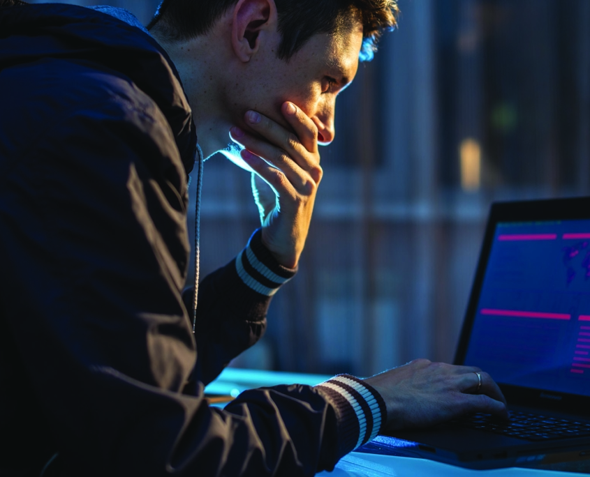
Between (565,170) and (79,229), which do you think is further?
(565,170)

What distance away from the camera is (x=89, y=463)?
0.48 m

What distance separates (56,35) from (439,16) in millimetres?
1578

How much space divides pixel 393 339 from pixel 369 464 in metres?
1.34

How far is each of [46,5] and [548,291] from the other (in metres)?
0.79

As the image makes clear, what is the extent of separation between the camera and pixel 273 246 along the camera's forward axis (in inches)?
41.9

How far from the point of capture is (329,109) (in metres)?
1.02

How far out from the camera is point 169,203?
0.56 metres

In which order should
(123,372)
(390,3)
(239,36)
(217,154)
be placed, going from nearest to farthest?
(123,372), (239,36), (390,3), (217,154)

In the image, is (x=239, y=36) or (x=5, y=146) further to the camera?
(x=239, y=36)

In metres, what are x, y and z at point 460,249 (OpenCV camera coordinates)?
(0.56, 0.04, 1.95)

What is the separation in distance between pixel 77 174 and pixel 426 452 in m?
0.44

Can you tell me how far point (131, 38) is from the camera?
614mm

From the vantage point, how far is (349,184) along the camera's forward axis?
6.32 ft

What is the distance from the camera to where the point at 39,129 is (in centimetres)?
50

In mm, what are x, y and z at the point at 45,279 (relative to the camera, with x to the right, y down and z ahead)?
(-204, 34, 472)

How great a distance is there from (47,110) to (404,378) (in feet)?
1.56

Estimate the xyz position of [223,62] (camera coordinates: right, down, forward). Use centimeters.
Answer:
(-11, -27, 89)

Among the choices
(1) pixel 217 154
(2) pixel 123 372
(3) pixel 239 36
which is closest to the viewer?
(2) pixel 123 372

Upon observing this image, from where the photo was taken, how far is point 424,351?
1.94 meters

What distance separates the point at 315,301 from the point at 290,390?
4.33 ft

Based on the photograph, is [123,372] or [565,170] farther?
[565,170]

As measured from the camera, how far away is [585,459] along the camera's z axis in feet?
1.98
